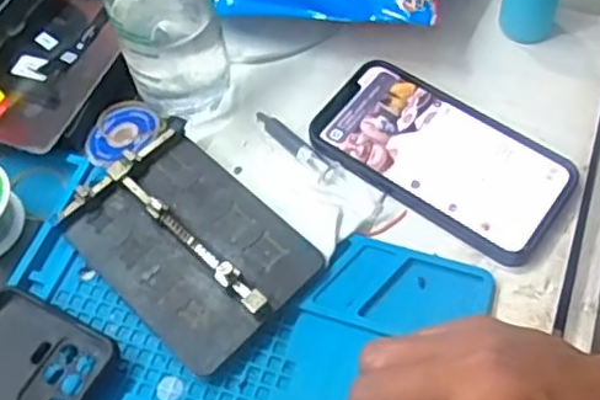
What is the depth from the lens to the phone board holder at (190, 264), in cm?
39.4
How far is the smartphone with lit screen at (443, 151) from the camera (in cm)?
43.1
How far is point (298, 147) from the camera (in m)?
0.435
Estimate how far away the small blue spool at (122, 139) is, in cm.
43.7
